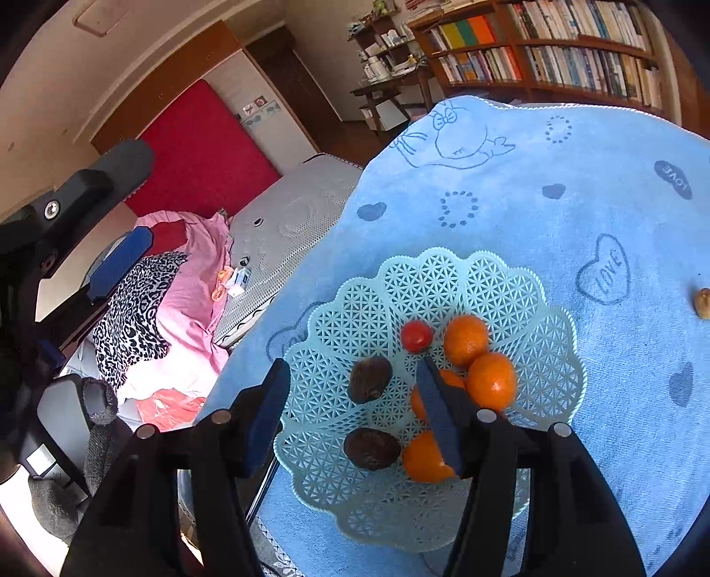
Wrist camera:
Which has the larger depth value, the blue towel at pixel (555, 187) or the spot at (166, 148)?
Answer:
The spot at (166, 148)
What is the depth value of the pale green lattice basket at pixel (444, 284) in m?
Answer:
0.223 m
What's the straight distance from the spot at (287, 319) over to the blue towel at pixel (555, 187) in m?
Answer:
0.347 m
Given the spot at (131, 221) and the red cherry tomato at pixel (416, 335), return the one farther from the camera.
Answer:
The spot at (131, 221)
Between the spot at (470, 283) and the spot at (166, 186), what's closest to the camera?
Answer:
The spot at (470, 283)
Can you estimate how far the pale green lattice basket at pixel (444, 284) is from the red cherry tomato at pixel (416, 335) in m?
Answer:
0.050 m
